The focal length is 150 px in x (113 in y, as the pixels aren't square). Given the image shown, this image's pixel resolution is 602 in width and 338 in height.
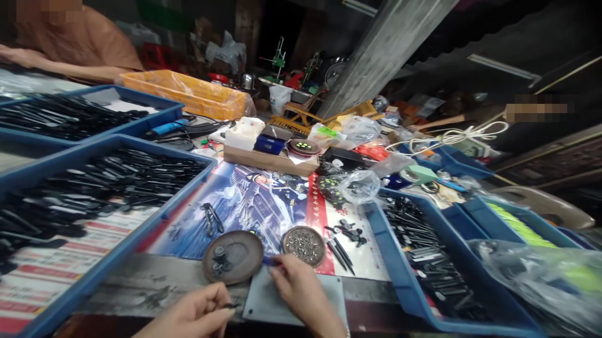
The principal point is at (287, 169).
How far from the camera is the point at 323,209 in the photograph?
496mm

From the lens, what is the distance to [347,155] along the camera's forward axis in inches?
27.61

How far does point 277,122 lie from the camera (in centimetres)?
151.2

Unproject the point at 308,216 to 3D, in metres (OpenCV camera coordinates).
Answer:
(0.066, 0.193, 0.458)

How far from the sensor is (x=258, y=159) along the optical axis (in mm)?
523

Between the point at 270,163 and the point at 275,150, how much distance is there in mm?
81

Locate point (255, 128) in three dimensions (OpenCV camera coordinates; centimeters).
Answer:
(-9.9, -17.0, 46.7)

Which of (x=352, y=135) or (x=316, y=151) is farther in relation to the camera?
(x=352, y=135)

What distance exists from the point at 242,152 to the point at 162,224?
1.049ft

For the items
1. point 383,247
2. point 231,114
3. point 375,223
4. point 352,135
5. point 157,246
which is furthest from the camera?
point 352,135

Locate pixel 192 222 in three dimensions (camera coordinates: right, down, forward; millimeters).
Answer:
(-226, 169, 354)

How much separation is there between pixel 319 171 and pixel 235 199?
36.8 cm

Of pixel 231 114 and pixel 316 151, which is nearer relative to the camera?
pixel 316 151

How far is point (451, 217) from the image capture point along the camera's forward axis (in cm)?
70.0

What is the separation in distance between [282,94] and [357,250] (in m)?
2.510

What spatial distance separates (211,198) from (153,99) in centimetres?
65.2

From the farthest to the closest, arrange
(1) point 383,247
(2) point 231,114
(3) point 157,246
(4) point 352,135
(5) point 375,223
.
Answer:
1. (4) point 352,135
2. (2) point 231,114
3. (5) point 375,223
4. (1) point 383,247
5. (3) point 157,246

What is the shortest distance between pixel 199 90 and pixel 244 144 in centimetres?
87.6

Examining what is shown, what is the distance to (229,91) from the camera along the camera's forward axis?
0.926m

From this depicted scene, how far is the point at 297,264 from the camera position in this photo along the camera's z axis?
10.29 inches

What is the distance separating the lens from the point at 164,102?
0.642 meters

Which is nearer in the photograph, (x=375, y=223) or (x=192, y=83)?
(x=375, y=223)

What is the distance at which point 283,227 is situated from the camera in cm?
40.7
